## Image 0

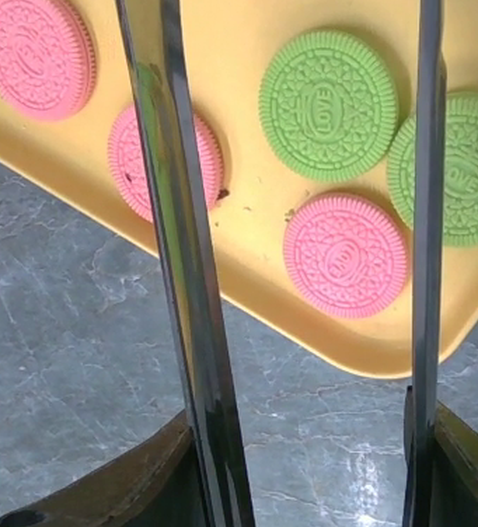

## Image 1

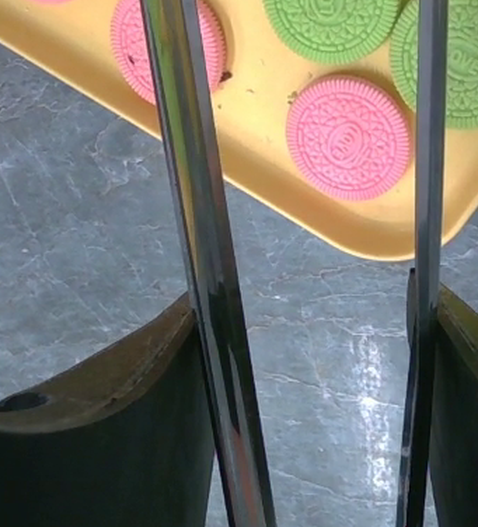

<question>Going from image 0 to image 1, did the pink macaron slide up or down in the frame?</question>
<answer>up</answer>
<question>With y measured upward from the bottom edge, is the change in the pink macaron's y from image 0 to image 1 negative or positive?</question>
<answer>positive</answer>
